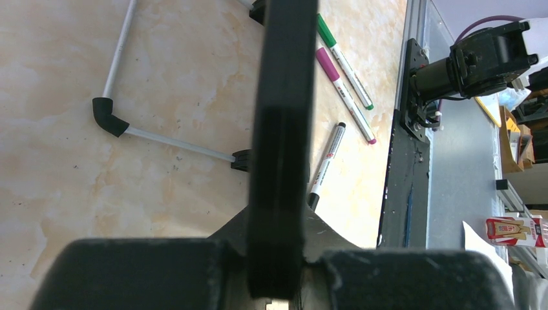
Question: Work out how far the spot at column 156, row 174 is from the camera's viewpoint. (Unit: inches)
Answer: Roughly 7.4 inches.

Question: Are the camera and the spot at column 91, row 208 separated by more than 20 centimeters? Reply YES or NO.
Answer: NO.

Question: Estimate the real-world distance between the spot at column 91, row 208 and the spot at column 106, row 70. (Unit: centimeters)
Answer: Roughly 8.7 centimeters.

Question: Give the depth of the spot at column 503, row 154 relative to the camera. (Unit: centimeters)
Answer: Roughly 272.9 centimeters.

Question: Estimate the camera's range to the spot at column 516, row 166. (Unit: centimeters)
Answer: Roughly 282.6 centimeters.

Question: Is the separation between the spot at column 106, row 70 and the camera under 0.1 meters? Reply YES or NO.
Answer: NO.

